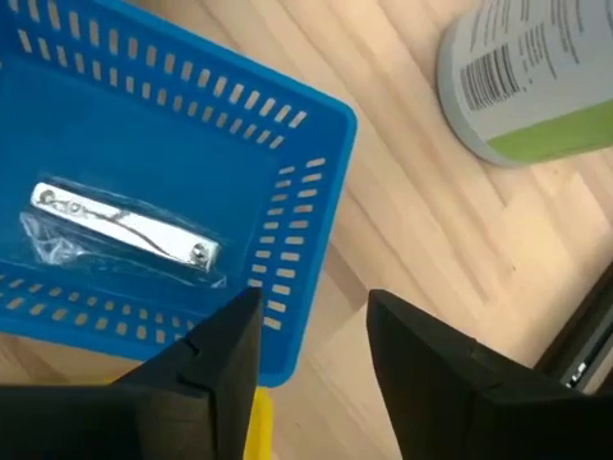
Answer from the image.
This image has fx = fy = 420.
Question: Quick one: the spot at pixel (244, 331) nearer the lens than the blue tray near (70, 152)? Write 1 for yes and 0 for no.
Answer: 1

